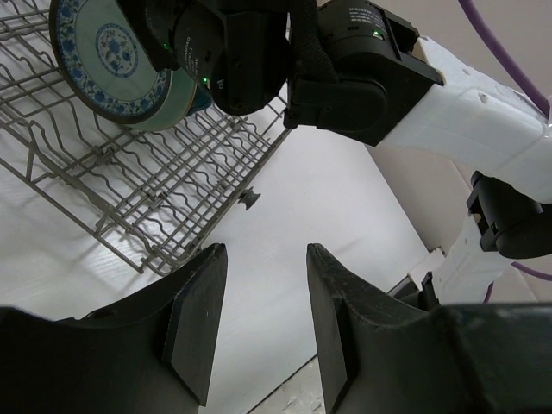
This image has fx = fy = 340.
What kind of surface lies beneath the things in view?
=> They are above a plain, smooth white surface.
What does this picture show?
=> A robot arm with black joints reaches over a grey wire dish rack that holds a plate with a blue patterned rim, with two dark gripper fingers in the foreground.
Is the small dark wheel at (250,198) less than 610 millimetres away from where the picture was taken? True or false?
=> true
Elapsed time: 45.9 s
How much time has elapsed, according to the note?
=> The elapsed time is 45.9 s.
